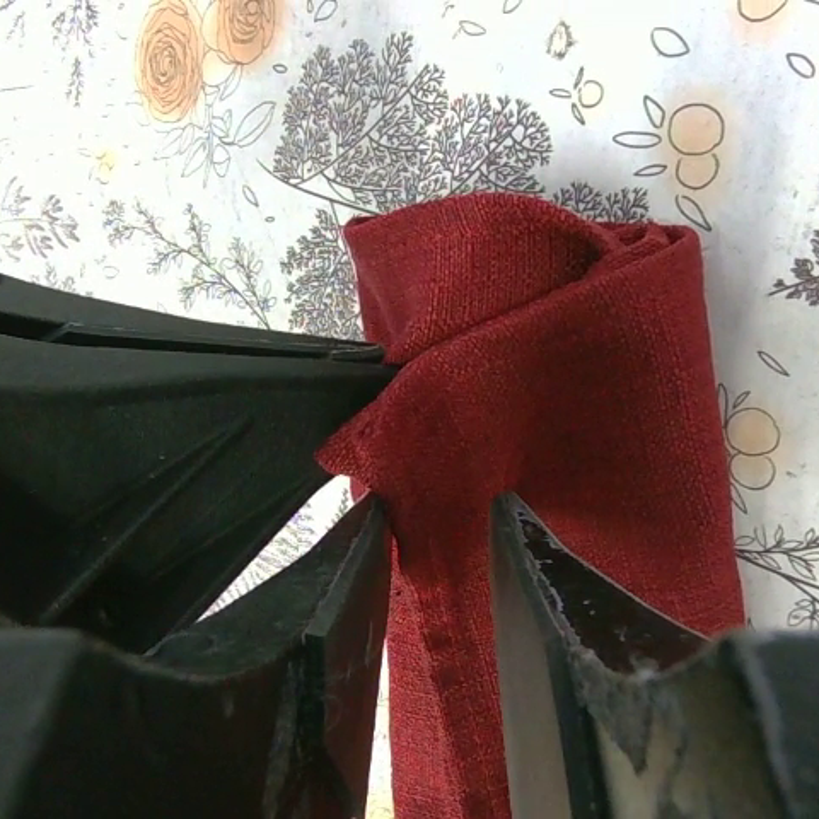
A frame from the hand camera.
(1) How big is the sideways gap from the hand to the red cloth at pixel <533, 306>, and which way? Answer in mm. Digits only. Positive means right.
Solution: 17
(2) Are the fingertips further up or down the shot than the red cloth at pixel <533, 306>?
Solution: down
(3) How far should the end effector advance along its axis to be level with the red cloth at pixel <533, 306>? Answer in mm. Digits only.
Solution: 20
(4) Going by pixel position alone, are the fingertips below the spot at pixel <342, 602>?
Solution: no
